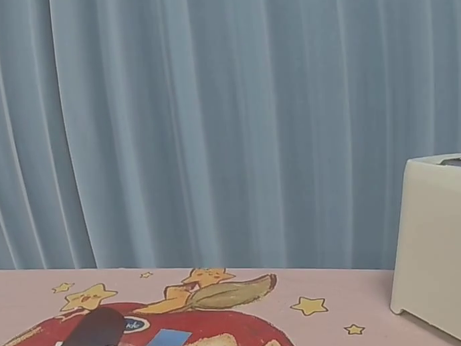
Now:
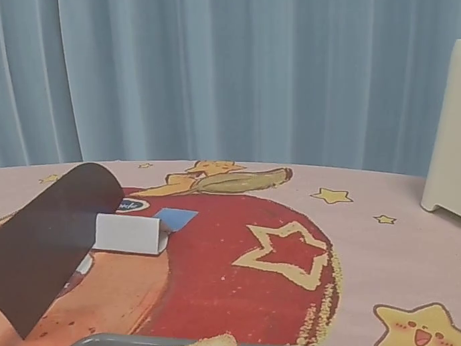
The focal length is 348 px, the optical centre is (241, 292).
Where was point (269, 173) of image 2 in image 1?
[256, 281]
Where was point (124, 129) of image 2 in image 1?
[129, 221]
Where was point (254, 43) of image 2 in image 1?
[243, 136]
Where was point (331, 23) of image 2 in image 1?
[311, 111]
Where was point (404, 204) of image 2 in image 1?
[375, 308]
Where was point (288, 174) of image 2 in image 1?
[272, 281]
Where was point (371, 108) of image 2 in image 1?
[356, 187]
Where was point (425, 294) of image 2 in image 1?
out of view
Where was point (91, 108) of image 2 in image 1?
[97, 201]
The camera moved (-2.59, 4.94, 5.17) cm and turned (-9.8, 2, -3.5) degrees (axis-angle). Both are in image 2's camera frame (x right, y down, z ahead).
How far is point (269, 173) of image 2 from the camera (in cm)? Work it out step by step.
In image 1: (256, 281)
Lens distortion: too large to triangulate
Estimated depth ≈ 39.7 cm
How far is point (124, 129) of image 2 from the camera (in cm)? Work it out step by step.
In image 1: (129, 221)
Lens distortion: too large to triangulate
Estimated depth ≈ 94.8 cm
